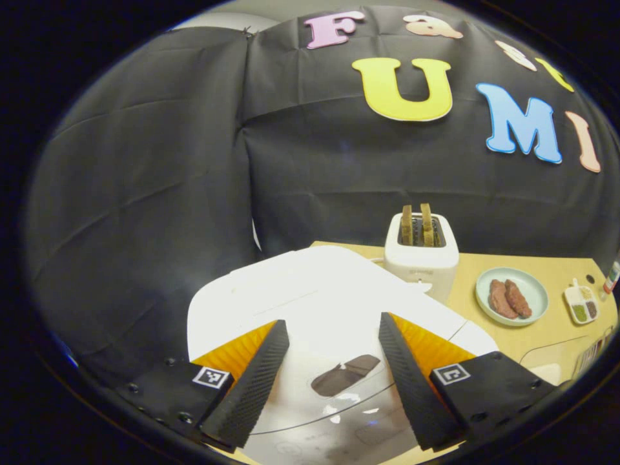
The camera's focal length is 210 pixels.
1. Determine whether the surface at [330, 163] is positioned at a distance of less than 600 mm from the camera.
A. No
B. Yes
A
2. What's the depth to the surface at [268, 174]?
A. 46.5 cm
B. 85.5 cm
B
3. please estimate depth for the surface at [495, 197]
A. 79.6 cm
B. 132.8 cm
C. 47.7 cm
C
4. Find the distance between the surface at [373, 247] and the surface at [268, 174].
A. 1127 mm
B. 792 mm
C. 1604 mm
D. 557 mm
D
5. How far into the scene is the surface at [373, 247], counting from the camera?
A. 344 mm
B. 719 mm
B
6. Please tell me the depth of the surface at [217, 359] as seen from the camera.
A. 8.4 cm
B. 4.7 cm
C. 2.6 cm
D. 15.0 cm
A
